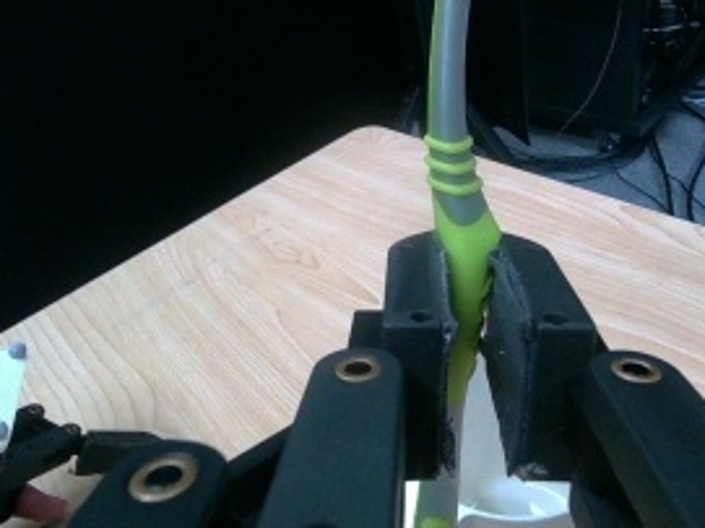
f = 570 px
From the lens, the spot at pixel (550, 45) is about 1599 millimeters away.
From the lens, the spot at pixel (217, 250) is about 505 millimeters away.
From the lens, the spot at pixel (209, 14) is about 1124 millimeters away.
From the lens, the spot at pixel (542, 271) is about 89 millimeters away.
